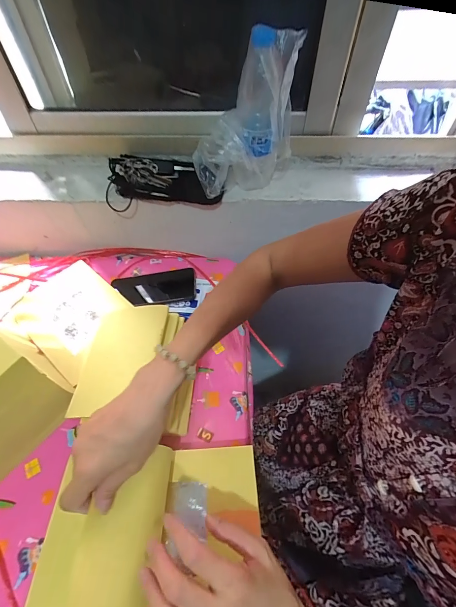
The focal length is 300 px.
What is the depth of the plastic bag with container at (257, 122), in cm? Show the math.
Edge pixels: (294, 29), (214, 198)
True span ≈ 30.9 cm
Apparent span = sqrt((294 - 214)^2 + (198 - 29)^2) = 187 px
Depth = focal length * true span / apparent span = 300 * 30.9 / 187 = 49.6 cm
